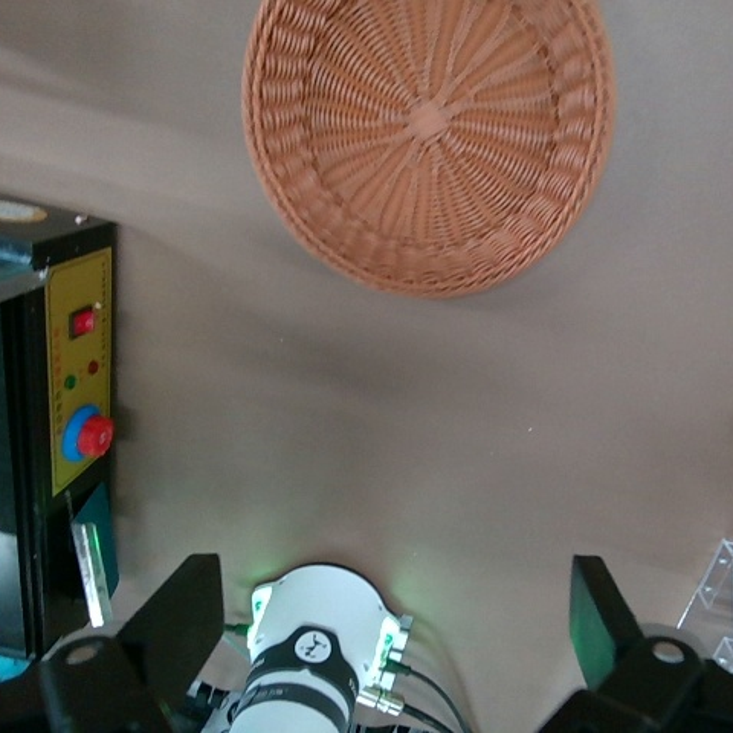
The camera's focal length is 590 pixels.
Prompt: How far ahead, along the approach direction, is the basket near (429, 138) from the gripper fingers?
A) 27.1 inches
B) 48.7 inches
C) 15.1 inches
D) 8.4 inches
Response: C) 15.1 inches

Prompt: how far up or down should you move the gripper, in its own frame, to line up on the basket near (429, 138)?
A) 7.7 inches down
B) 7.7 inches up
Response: B) 7.7 inches up

